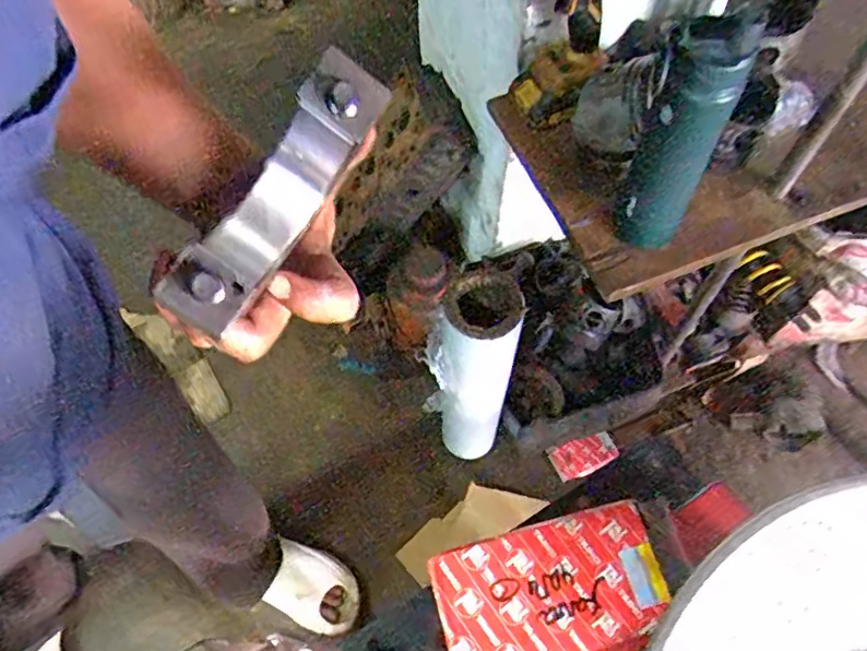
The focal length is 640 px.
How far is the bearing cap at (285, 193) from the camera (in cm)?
25.3
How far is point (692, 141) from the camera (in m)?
0.633
